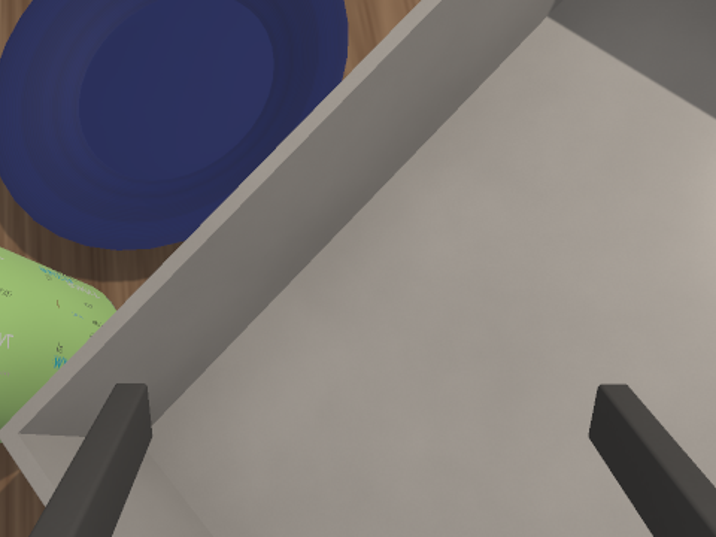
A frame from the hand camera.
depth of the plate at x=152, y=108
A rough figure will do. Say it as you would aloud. Twelve inches.
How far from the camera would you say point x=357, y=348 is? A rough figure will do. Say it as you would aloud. Ten inches.
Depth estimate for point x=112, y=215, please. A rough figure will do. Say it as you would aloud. Eleven inches.
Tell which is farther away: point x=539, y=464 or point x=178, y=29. Point x=178, y=29.
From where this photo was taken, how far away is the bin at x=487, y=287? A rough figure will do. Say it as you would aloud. Ten inches.
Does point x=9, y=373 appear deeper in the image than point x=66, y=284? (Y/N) N.
